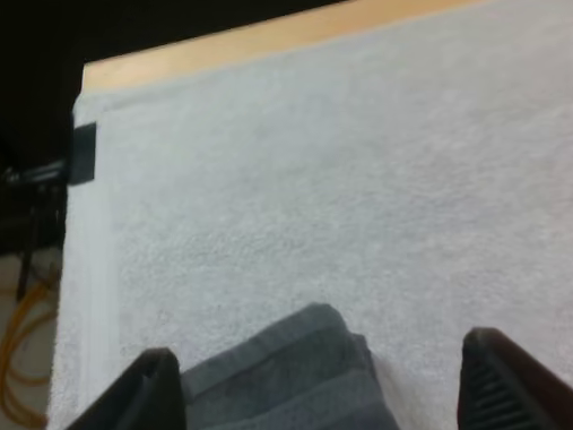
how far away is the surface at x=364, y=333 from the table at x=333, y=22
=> 40 centimeters
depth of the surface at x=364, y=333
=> 52 centimeters
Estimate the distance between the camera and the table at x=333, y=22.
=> 77 centimeters
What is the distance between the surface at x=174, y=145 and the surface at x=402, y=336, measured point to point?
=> 32 centimeters
